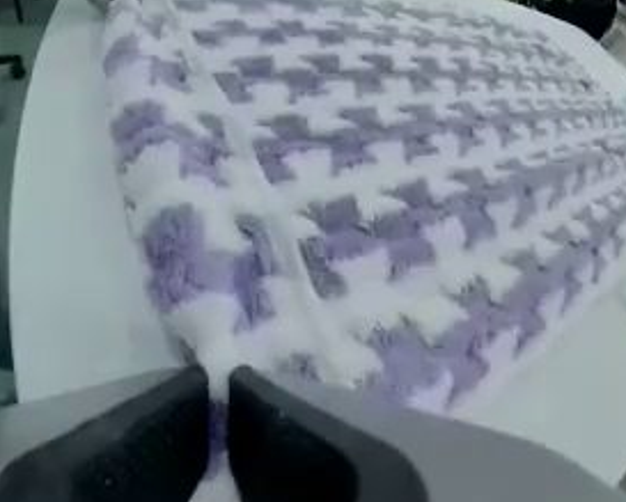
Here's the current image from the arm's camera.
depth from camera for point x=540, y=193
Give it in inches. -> 7 inches
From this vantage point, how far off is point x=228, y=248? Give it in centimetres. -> 12 centimetres
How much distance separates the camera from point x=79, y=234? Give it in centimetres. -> 11 centimetres
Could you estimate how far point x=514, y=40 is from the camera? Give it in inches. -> 13 inches
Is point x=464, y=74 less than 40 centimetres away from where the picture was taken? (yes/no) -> yes
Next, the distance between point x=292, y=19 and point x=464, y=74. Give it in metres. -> 0.13 metres
